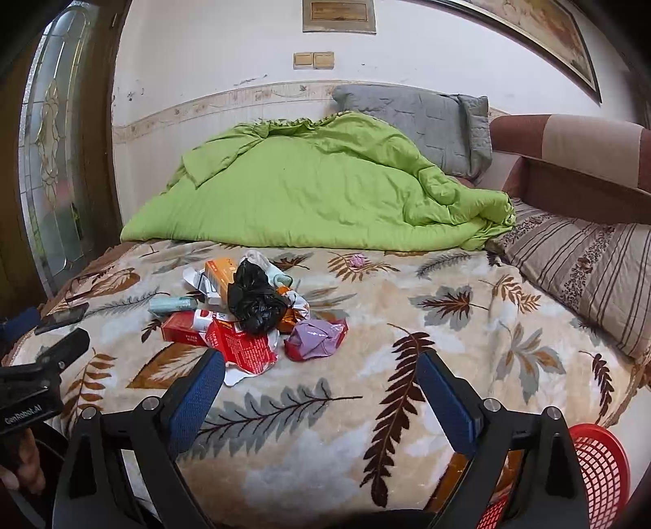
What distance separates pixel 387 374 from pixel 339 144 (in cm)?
78.0

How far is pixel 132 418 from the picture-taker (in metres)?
0.054

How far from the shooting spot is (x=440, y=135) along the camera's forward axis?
768 mm

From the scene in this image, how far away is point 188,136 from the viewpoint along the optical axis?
0.887 m

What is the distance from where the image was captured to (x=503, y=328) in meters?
0.306

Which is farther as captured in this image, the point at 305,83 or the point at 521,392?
the point at 305,83

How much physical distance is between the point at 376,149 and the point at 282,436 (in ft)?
2.697

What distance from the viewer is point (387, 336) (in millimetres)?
328

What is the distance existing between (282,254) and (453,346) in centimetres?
43.9

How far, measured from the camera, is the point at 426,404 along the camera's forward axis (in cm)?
22.2

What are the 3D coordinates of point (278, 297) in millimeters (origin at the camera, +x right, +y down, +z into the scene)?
(-52, 19, 299)

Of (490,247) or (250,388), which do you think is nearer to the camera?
(250,388)

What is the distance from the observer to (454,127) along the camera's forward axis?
74.9cm

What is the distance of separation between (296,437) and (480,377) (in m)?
0.221

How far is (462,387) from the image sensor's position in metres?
0.076

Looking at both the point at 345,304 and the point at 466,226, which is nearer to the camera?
the point at 345,304

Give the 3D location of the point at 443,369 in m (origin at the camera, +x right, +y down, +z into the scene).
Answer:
(0.050, 0.036, 0.090)

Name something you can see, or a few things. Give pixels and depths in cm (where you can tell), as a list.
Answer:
- striped pillow (586, 265)
- grey pillow (423, 122): 75.2 cm
- red mesh basket (598, 460)
- small pink scrap (357, 261): 52.6 cm
